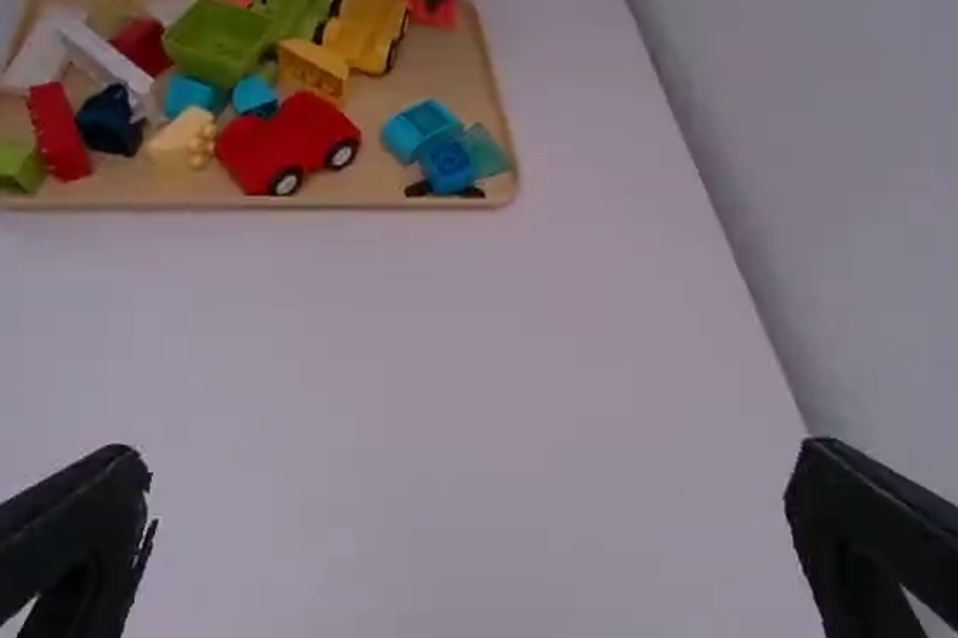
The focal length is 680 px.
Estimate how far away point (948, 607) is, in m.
0.065
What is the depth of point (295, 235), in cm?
46.4
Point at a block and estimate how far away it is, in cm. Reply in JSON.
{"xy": [183, 145], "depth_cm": 45.4}
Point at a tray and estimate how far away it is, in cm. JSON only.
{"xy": [443, 64], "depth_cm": 60.1}
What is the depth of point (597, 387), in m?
0.438
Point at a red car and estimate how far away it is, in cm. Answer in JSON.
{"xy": [267, 154], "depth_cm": 46.4}
